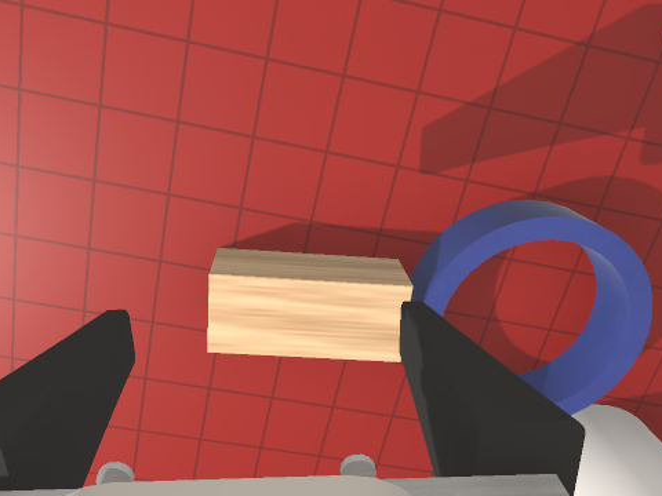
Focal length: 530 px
Relative to the camera, is the block at x=305, y=305 farther off than the spot at x=97, y=463?
Answer: No.
How far from the camera would you say the spot at x=367, y=405 is? In m, please.
Answer: Measured from the camera, the spot at x=367, y=405 is 0.250 m away.
how far away is the spot at x=131, y=316 from the camera in this shot
In m, please.
Answer: The camera is separated from the spot at x=131, y=316 by 0.225 m.
Find the distance between the block at x=305, y=305 and the spot at x=247, y=160. In m, please.
Answer: The Euclidean distance from the block at x=305, y=305 to the spot at x=247, y=160 measures 0.061 m.
Looking at this photo, what's the depth of the spot at x=124, y=290? In m, please.
Answer: The spot at x=124, y=290 appears at a camera distance of 0.220 m.
Measure the spot at x=277, y=393 to the spot at x=367, y=405, straight line. In m, please.
Answer: Straight-line distance, the spot at x=277, y=393 to the spot at x=367, y=405: 0.043 m.
what is distance of the spot at x=247, y=160 to the camera
In m, please.
Answer: Relative to the camera, the spot at x=247, y=160 sits at a depth of 0.206 m.
